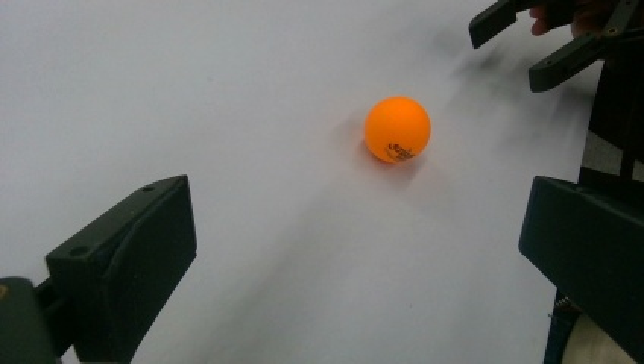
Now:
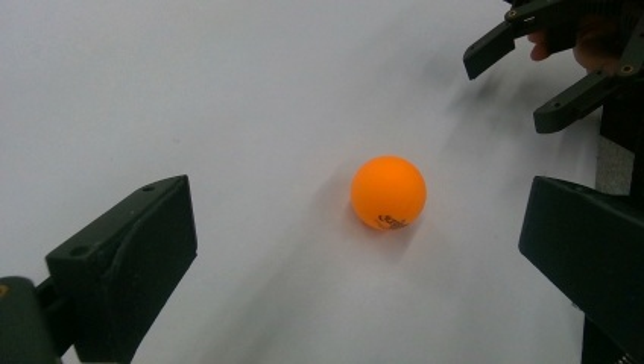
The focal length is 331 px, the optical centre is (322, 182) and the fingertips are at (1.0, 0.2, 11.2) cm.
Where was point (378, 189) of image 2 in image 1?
[390, 122]
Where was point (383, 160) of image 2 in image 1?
[394, 99]
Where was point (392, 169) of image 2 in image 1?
[402, 106]
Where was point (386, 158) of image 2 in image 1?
[397, 98]
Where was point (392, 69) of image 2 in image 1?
[404, 38]
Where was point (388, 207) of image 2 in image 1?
[397, 137]
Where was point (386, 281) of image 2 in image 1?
[392, 205]
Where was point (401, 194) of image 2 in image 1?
[409, 128]
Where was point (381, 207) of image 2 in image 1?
[391, 137]
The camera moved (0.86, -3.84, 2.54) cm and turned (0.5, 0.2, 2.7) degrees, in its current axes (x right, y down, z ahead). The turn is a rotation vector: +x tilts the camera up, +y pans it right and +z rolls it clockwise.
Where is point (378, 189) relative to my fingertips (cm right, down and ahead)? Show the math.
In image 1: (390, 122)
Lens distortion: small
Without the rotation = (390, 122) rotated by (-0.5, -0.2, -2.7) degrees = (386, 122)
Shift in y = 122 - 189 = -67 px
Pixels from centre = 122 - 182 = -60 px
Depth = (focal length * move down - pixels from centre * move ahead) / shift = (331 * (-3.84) - (-60) * 2.54) / (-67) = (-1271.04 - (-152.4)) / (-67) = -1118.64 / (-67) = 16.7 cm
Right of the camera = (x - centre x) * depth / focal length = (378 - 322) * 16.7 / 331 = 2.8 cm
Down from the camera = (y - centre y) * depth / focal length = (189 - 182) * 16.7 / 331 = 0.4 cm
Offset = (right, down, depth) - fingertips = (2.8, 0.4, 16.7) - (1.0, 0.2, 11.2) = (1.8, 0.2, 5.5) cm
Between the fingers? no
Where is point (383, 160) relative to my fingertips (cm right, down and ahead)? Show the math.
In image 1: (394, 99)
Lens distortion: small
Without the rotation = (394, 99) rotated by (-0.5, -0.2, -2.7) degrees = (389, 99)
Shift in y = 99 - 160 = -61 px
Pixels from centre = 99 - 182 = -83 px
Depth = (focal length * move down - pixels from centre * move ahead) / shift = (331 * (-3.84) - (-83) * 2.54) / (-61) = (-1271.04 - (-210.82)) / (-61) = -1060.22 / (-61) = 17.4 cm
Right of the camera = (x - centre x) * depth / focal length = (383 - 322) * 17.4 / 331 = 3.2 cm
Down from the camera = (y - centre y) * depth / focal length = (160 - 182) * 17.4 / 331 = -1.2 cm
Offset = (right, down, depth) - fingertips = (3.2, -1.2, 17.4) - (1.0, 0.2, 11.2) = (2.2, -1.4, 6.2) cm
Between the fingers? no
